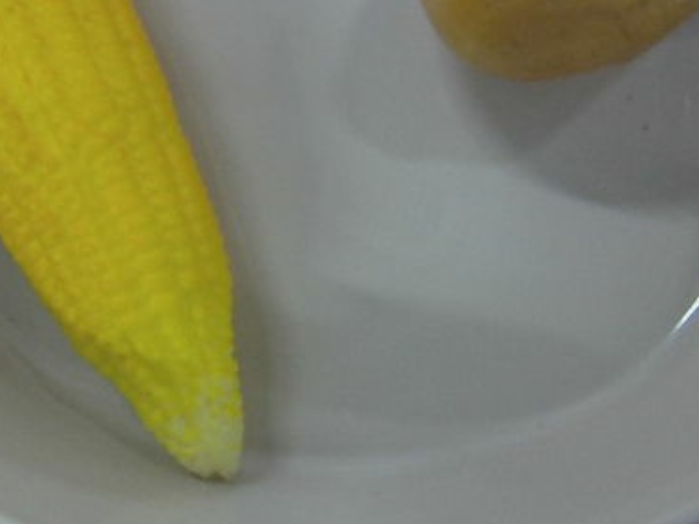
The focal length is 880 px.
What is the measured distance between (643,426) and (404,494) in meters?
0.054

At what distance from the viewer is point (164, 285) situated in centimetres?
18.0

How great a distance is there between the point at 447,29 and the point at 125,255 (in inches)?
3.20

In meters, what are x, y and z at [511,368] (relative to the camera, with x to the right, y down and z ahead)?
(0.038, 0.025, 0.211)

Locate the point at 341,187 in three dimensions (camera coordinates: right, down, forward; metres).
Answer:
(-0.002, -0.018, 0.213)

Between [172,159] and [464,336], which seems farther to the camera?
[464,336]

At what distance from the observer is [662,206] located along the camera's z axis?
21.4cm

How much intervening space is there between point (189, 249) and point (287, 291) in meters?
0.035

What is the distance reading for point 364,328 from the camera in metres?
0.211

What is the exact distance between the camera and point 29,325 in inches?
8.05

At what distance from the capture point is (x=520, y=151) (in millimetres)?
214

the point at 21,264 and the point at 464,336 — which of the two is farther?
the point at 464,336

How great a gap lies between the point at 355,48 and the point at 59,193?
8.2cm

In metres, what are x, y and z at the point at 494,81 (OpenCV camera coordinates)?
(0.034, -0.043, 0.212)

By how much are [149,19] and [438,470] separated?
128 mm

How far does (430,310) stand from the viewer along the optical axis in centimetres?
21.2

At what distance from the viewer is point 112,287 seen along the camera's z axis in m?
0.178

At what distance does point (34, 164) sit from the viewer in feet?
0.578

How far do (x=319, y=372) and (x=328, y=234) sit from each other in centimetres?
3.3

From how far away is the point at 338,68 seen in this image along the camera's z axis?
0.215 metres

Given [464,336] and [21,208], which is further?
[464,336]
